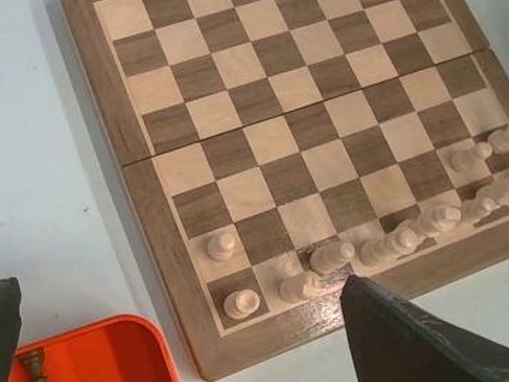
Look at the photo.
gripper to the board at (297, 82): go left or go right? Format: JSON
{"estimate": "right"}
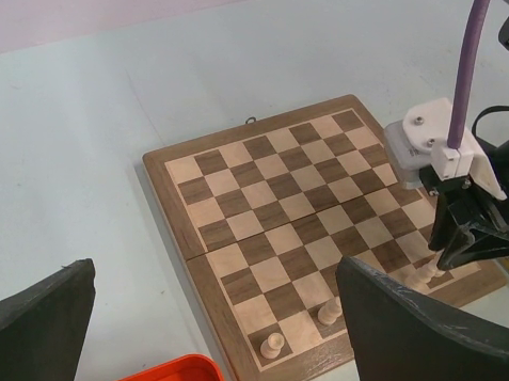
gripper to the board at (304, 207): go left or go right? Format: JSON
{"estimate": "right"}
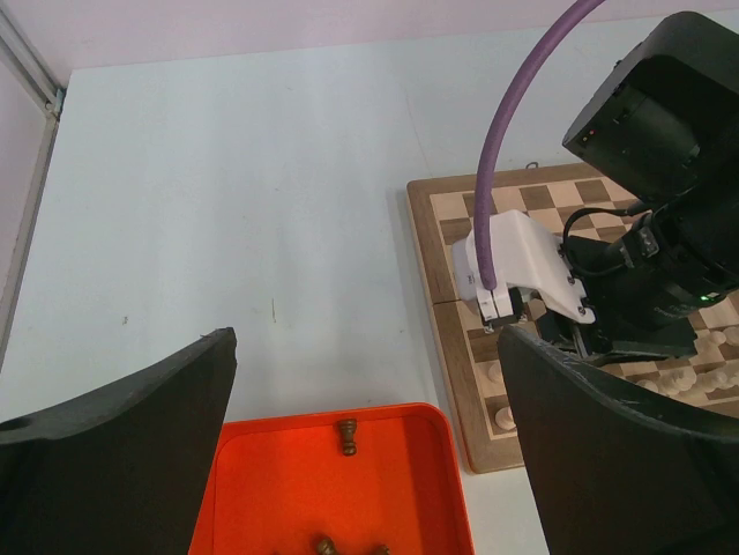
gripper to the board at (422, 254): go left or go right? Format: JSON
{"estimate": "right"}
